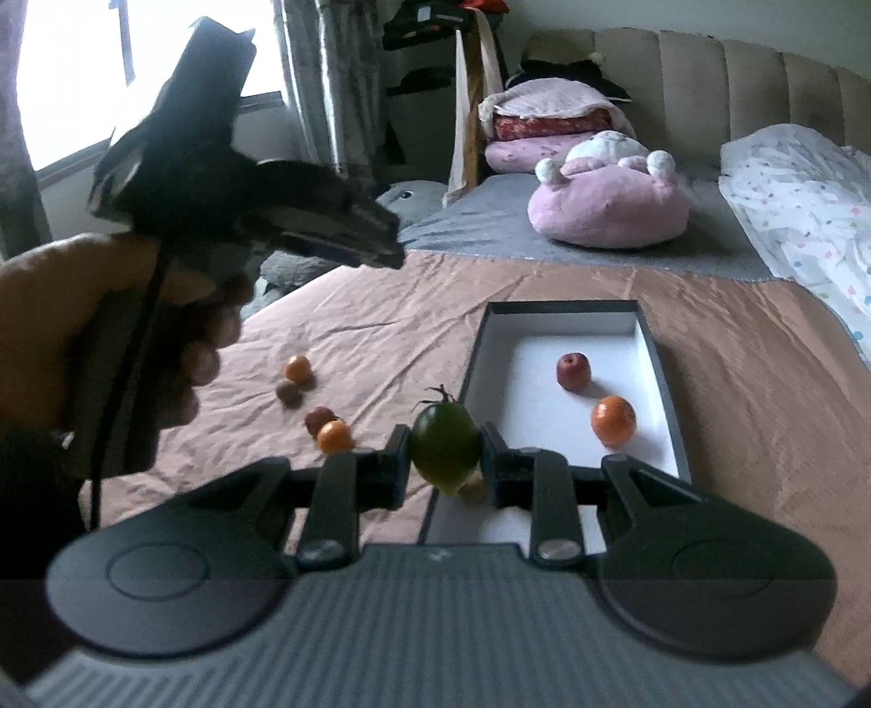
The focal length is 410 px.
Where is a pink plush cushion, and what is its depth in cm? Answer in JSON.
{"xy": [609, 207], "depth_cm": 60.7}
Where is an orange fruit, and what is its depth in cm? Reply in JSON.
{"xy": [613, 420], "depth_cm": 29.9}
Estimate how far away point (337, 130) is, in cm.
145.2
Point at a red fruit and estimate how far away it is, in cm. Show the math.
Location: (572, 370)
Opposite edges: (573, 352), (573, 392)
Span in pixels = 392 − 352 = 40 px
Physical span ≈ 3.8 cm
Distance = focal length × physical span ÷ span in pixels = 410 × 3.8 ÷ 40 = 39.0 cm
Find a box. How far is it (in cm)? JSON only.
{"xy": [655, 371], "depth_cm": 33.7}
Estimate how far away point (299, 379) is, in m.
0.453
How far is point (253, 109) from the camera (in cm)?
132.8
